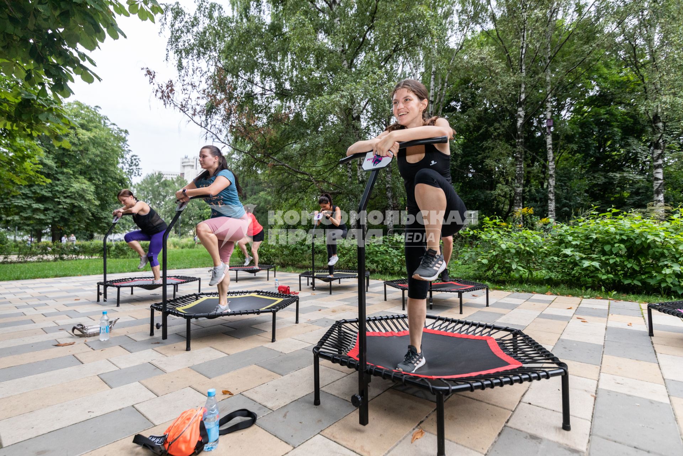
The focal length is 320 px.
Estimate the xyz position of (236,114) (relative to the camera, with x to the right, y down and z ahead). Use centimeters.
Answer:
(-313, -340, 944)

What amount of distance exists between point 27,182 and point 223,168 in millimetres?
6444

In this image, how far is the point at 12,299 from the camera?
15.3 feet

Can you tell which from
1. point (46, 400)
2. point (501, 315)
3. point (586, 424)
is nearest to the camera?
point (586, 424)

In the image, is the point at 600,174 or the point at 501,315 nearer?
the point at 501,315

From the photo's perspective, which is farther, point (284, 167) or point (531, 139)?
point (531, 139)

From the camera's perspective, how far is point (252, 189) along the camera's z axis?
86.1ft

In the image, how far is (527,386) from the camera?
5.70 feet

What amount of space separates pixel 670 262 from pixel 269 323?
196 inches

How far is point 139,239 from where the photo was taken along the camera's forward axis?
454 centimetres

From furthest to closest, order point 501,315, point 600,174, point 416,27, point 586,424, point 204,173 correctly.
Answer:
point 600,174
point 416,27
point 501,315
point 204,173
point 586,424

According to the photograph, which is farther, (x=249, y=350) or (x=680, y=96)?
(x=680, y=96)

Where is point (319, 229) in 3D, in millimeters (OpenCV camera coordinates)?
(-478, 27, 6781)

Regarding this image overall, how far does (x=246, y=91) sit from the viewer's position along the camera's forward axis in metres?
10.4

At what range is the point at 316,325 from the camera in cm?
311

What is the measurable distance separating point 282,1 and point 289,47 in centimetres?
224

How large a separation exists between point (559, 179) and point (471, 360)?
14.6 meters

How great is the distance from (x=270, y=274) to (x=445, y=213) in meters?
6.46

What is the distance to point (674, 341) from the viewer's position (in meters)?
2.46

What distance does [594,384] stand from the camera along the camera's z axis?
173 cm

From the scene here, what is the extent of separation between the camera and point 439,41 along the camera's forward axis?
9.37m

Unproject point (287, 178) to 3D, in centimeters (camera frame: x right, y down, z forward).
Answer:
(-172, -159, 1012)

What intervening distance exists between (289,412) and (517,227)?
573cm
